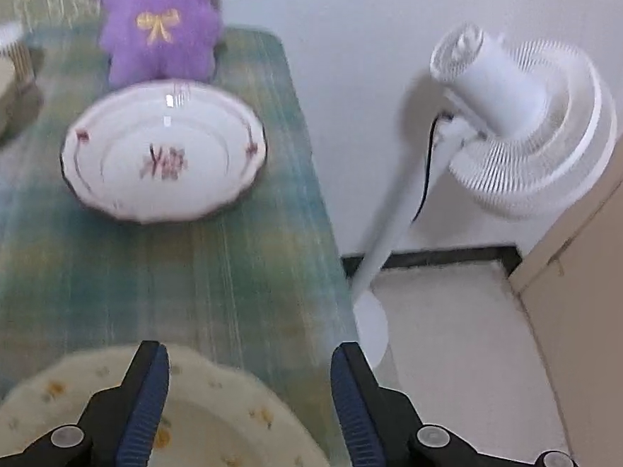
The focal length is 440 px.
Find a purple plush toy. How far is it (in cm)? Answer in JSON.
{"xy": [162, 27], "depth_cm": 41.3}
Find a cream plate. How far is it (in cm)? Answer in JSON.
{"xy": [162, 148], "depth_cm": 39.4}
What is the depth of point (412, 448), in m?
0.072
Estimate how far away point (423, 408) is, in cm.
98.7
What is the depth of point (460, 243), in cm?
116.2
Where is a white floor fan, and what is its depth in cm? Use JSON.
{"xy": [532, 136], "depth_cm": 48.0}
